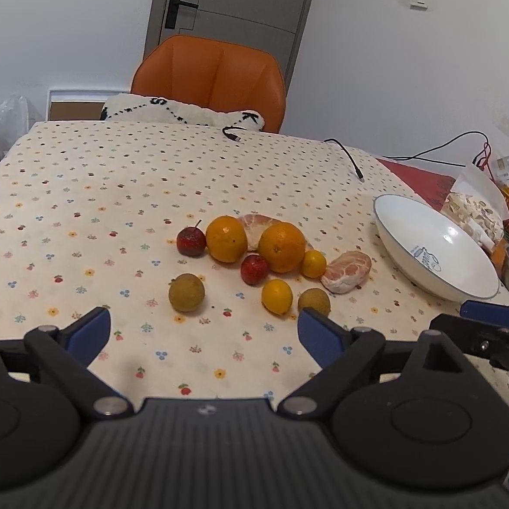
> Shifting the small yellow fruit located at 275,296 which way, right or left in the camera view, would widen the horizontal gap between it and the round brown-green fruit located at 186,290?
right
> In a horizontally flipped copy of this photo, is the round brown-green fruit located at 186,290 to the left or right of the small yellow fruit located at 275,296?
right
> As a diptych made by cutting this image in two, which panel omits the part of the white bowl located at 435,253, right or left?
left
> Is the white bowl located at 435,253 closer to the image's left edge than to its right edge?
no
